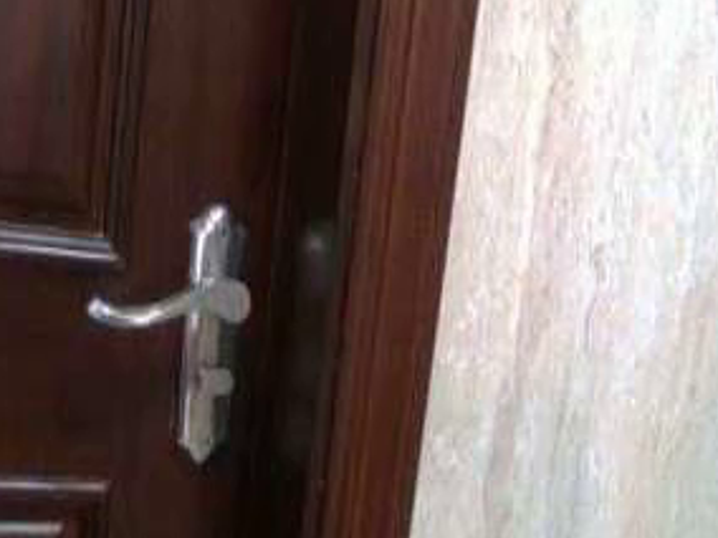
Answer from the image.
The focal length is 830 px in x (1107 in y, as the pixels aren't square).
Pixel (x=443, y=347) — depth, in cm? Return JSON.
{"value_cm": 58.3}
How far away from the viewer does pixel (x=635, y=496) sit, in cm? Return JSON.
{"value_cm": 67.7}
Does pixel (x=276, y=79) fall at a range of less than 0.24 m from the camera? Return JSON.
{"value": false}
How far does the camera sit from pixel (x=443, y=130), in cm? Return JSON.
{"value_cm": 55.1}
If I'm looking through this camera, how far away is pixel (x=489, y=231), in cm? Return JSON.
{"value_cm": 59.3}
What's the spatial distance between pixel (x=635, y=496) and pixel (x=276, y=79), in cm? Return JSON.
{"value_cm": 36.4}
